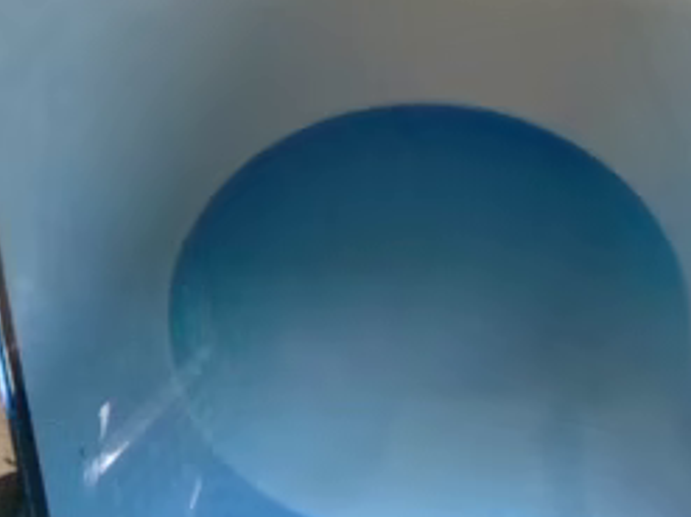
**Depth estimate for the surface at (230,129), please. I need it in mm. Tell me briefly.**
About 70 millimetres.

**how far away is the surface at (325,496) from the camera in this shot
I need it in mm. Tell me briefly.**
About 85 millimetres from the camera.

**Give me the depth of the surface at (269,286). I need it in mm. Tell me briefly.**
Estimated at 76 millimetres.

